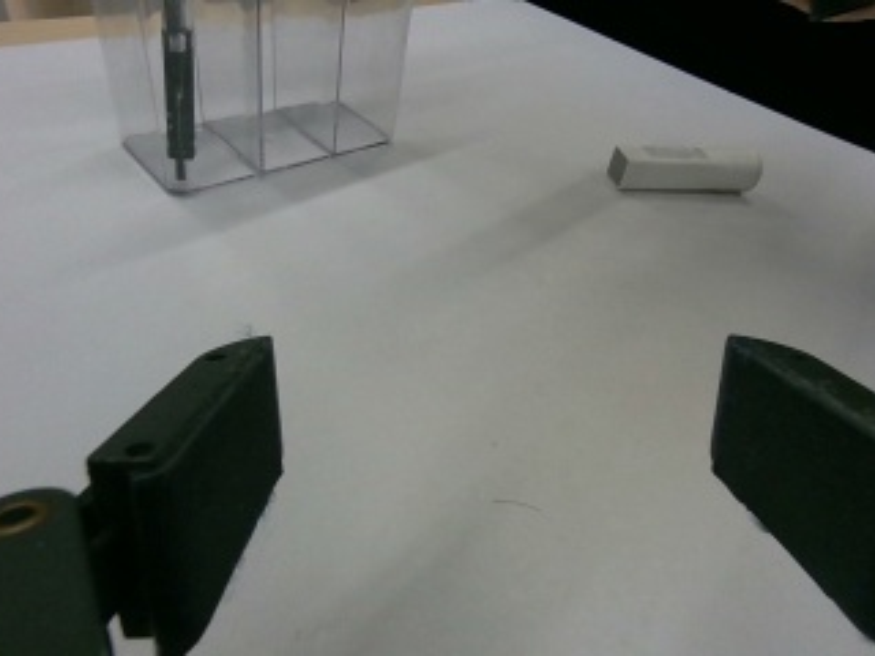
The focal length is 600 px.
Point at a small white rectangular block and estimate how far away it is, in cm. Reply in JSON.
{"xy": [684, 165], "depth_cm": 33.5}
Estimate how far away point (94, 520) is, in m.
0.064
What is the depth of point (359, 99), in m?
0.295
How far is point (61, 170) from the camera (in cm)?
25.8
